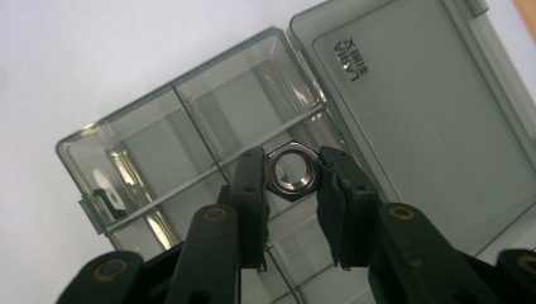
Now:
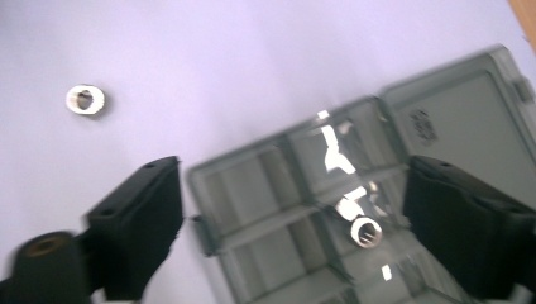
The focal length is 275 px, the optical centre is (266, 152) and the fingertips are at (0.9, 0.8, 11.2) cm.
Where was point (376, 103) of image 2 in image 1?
[282, 36]
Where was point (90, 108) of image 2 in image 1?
out of view
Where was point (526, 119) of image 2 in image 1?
[479, 39]
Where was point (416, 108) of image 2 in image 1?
[340, 37]
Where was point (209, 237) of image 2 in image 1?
[95, 214]
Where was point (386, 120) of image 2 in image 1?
[299, 56]
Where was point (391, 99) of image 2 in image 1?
[302, 30]
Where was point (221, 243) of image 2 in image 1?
[111, 220]
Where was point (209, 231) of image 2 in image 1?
[94, 207]
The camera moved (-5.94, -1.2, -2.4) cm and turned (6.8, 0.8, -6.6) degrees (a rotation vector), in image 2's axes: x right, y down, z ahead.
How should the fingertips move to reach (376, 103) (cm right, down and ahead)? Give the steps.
In image 1: (282, 36)
Lens distortion: small
With the camera's turn undone = (282, 36) rotated by (-6.8, -0.8, 6.6) degrees = (288, 75)
Parallax in x = 288 - 376 = -88 px
Pixels from centre = 288 - 266 = 22 px
Depth = (focal length * move right - pixels from centre * move ahead) / parallax = (275 * (-5.94) - 22 * (-2.4)) / (-88) = (-1633.5 - (-52.8)) / (-88) = -1580.7 / (-88) = 18.0 cm
Right of the camera = (x - centre x) * depth / focal length = (376 - 266) * 18.0 / 275 = 7.2 cm
Down from the camera = (y - centre y) * depth / focal length = (103 - 152) * 18.0 / 275 = -3.2 cm
From the fingertips = (right, down, depth) - fingertips = (7.2, -3.2, 18.0) - (0.9, 0.8, 11.2) = (6.3, -4.0, 6.8) cm
Between the fingers? no
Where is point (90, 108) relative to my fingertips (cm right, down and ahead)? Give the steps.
In image 1: out of view, so can't triangulate
Depth ≈ 18.5 cm
Right of the camera ≈ -12.0 cm
Down from the camera ≈ -3.0 cm
From the fingertips = (right, down, depth) - fingertips = (-12.0, -3.0, 18.5) - (0.9, 0.8, 11.2) = (-12.9, -3.8, 7.3) cm
Between the fingers? no
